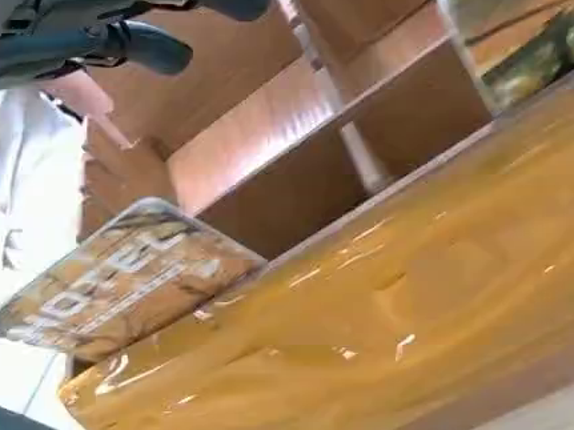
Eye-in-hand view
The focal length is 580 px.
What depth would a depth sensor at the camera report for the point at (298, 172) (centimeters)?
14.7 cm.
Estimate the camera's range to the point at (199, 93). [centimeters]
25.9 cm.
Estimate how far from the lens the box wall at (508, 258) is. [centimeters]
12.2 cm.
